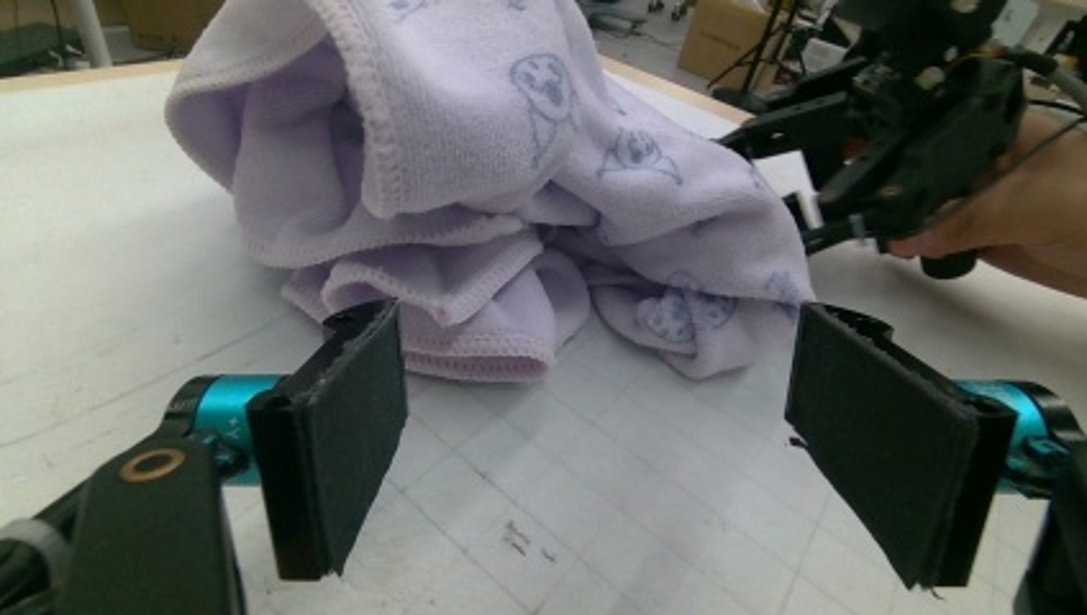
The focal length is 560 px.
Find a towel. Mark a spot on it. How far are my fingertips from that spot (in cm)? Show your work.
Where the fingertips would meet: at (591, 344), depth ≈ 11.4 cm
Towel: at (455, 178), depth ≈ 13.0 cm
Forward = object depth − fingertip depth = 13.0 − 11.4 = 1.6 cm
Right of the fingertips ≈ -3.0 cm
Down from the fingertips ≈ -3.8 cm
Total distance = √(forward² + right² + down²) = √(1.6² + (-3.0)² + (-3.8)²) = 5.1 cm
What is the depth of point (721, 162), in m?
0.185
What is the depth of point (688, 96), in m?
0.529
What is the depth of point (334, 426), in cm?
7.3
